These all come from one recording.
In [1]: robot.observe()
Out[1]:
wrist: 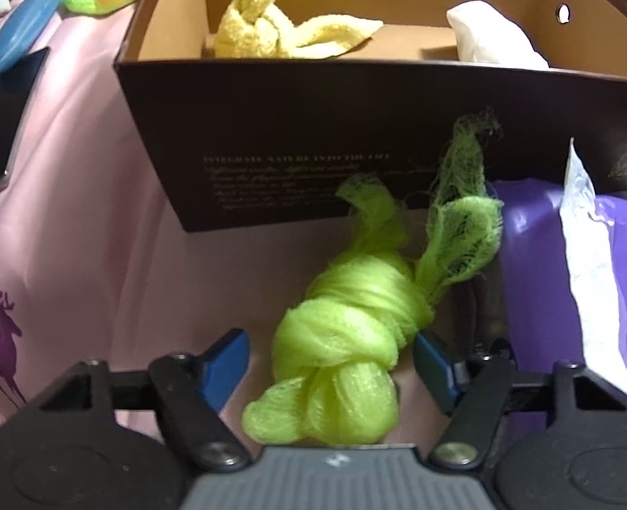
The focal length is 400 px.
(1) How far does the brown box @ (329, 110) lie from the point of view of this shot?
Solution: Approx. 13.1 centimetres.
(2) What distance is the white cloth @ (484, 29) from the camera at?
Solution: Approx. 23.2 centimetres.
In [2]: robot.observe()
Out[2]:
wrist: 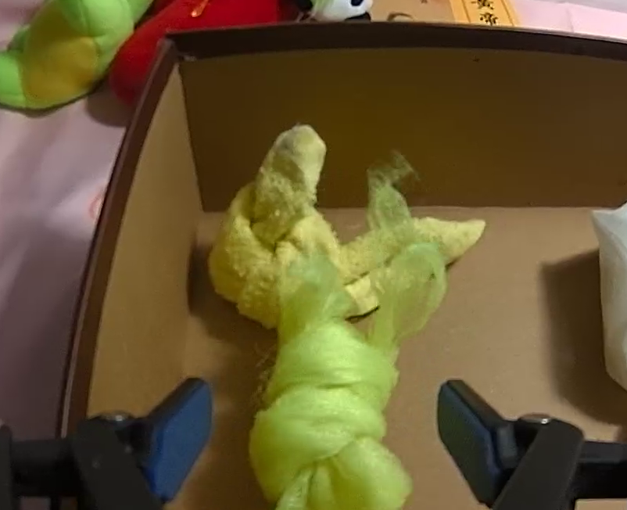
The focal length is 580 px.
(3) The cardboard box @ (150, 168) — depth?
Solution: Approx. 20.8 centimetres.
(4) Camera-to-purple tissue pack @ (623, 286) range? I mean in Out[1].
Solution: Approx. 12.0 centimetres.
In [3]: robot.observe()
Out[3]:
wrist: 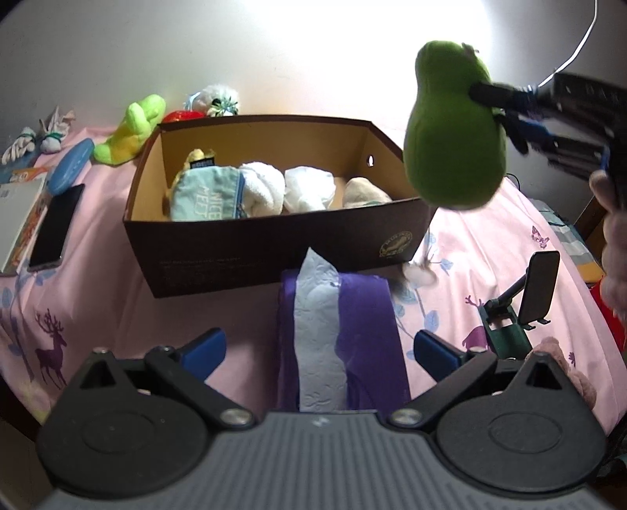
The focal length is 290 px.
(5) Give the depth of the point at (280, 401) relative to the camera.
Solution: Approx. 19.8 centimetres.
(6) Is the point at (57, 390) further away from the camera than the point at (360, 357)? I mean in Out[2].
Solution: Yes.
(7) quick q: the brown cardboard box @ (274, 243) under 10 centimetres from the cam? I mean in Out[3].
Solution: No.
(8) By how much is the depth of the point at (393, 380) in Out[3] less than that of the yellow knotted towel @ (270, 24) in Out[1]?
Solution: 4.2 centimetres.
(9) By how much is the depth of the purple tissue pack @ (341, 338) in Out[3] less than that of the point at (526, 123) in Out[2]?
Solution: 5.4 centimetres.
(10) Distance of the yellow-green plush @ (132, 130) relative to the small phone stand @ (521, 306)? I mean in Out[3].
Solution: Approx. 64.7 centimetres.
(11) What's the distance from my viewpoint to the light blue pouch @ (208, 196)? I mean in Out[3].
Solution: Approx. 29.1 centimetres.
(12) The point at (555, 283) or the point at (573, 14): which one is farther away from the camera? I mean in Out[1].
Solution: The point at (573, 14).
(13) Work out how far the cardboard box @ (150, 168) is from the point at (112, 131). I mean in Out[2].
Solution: Approx. 19.1 centimetres.
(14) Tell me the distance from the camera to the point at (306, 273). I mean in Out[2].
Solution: Approx. 23.7 centimetres.
